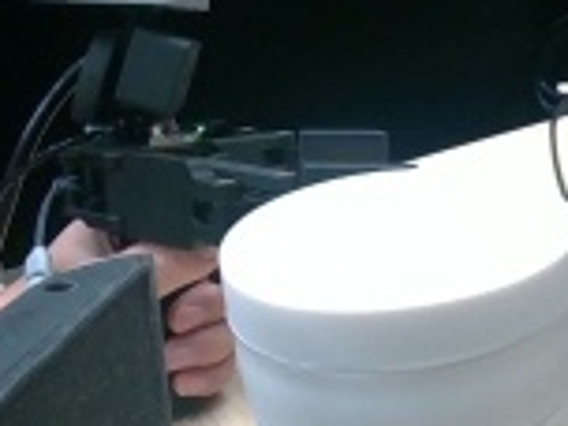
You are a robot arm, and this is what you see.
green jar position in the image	not in this picture
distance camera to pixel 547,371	0.110 m
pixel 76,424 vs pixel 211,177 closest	pixel 76,424
